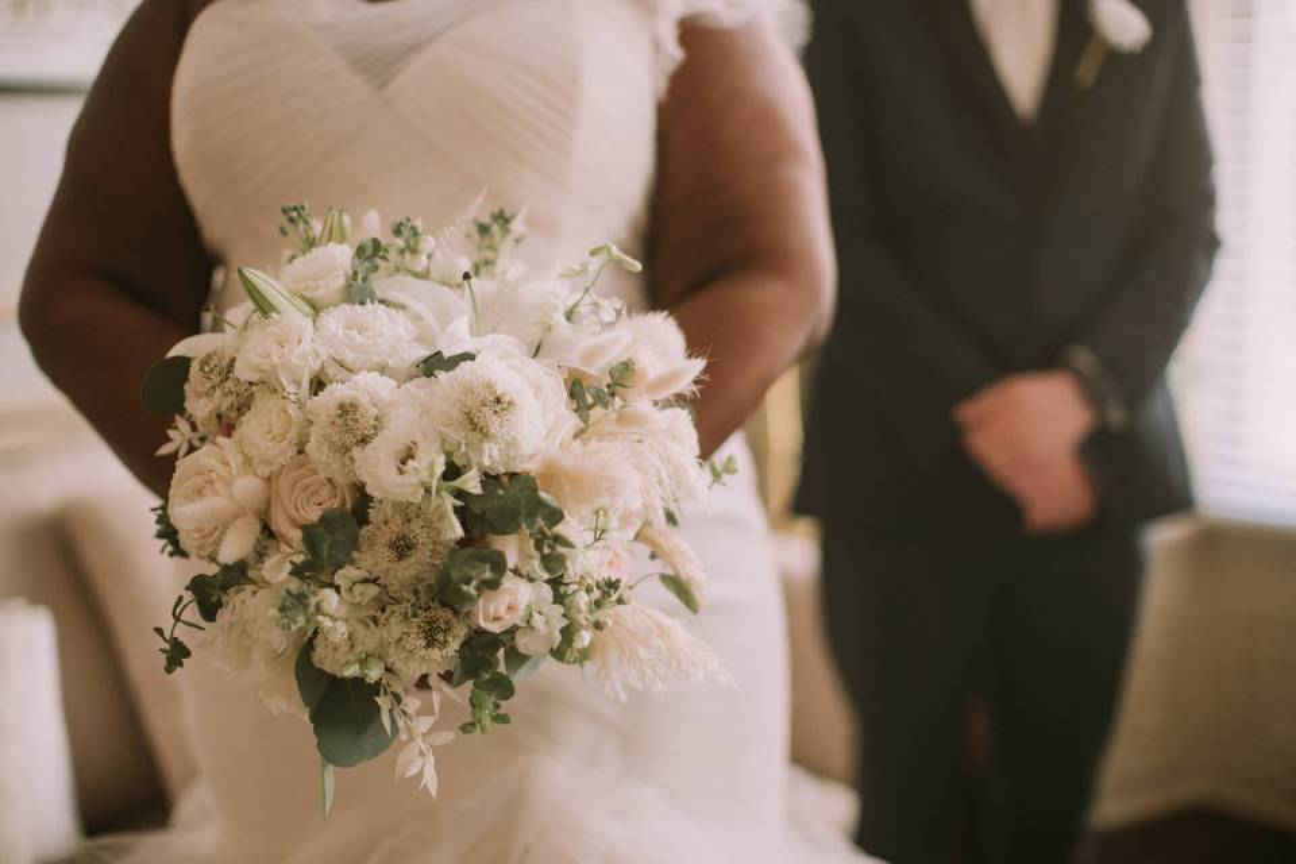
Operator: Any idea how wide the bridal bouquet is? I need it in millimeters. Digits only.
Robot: 327
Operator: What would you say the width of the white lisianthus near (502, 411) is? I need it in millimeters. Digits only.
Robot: 77
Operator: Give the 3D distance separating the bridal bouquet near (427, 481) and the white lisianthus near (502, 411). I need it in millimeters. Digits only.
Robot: 56
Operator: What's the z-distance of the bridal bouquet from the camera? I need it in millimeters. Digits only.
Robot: 1057
